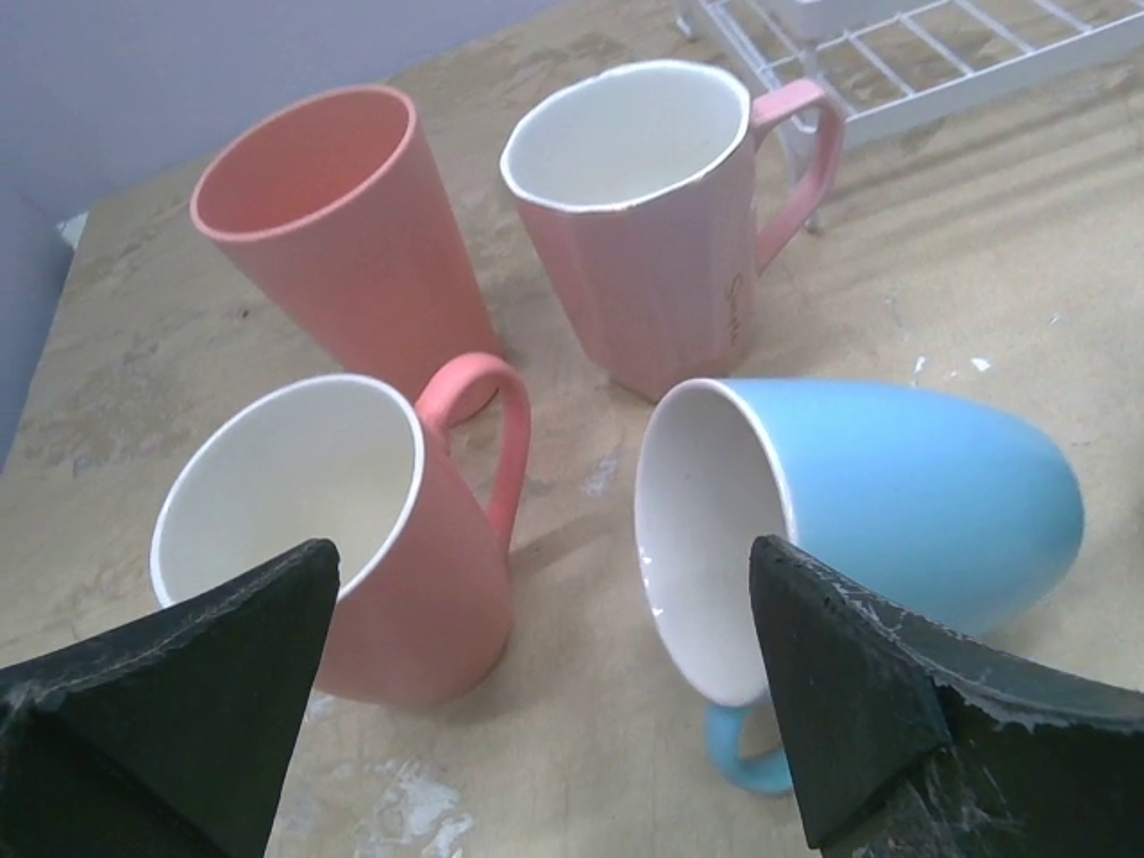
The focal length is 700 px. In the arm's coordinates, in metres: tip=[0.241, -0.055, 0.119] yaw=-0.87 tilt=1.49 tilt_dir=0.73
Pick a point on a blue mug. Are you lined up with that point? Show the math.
Blue mug: at (932, 496)
Going straight down, the gripper lands at: (642, 701)
Offset right in the image ≈ 0.085 m
Offset up in the image ≈ 0.014 m
Image right, in the arm's axes = (cos(yaw), sin(yaw)) = (cos(-0.87), sin(-0.87)) = (0.645, -0.764)
Image up, in the arm's axes = (-sin(yaw), cos(yaw)) = (0.764, 0.645)
Move = offset right · image right + offset up · image up = 0.085 · (0.645, -0.764) + 0.014 · (0.764, 0.645) = (0.066, -0.056) m
New position = tip + move = (0.241, -0.055) + (0.066, -0.056) = (0.307, -0.111) m
Distance to move = √(0.066² + (-0.056)²) = 0.087 m
Lined up (within 0.02 m)? 0.087 ≥ 0.02, so no
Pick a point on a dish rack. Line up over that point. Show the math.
Dish rack: at (903, 63)
Going straight down, the gripper lands at: (642, 701)
Offset right in the image ≈ 0.176 m
Offset up in the image ≈ 0.340 m
Image right, in the arm's axes = (cos(yaw), sin(yaw)) = (cos(-0.87), sin(-0.87)) = (0.645, -0.764)
Image up, in the arm's axes = (-sin(yaw), cos(yaw)) = (0.764, 0.645)
Move = offset right · image right + offset up · image up = 0.176 · (0.645, -0.764) + 0.340 · (0.764, 0.645) = (0.373, 0.085) m
New position = tip + move = (0.241, -0.055) + (0.373, 0.085) = (0.614, 0.030) m
Distance to move = √(0.373² + 0.085²) = 0.383 m
Lined up before the move (within 0.02 m)? 0.383 ≥ 0.02, so no
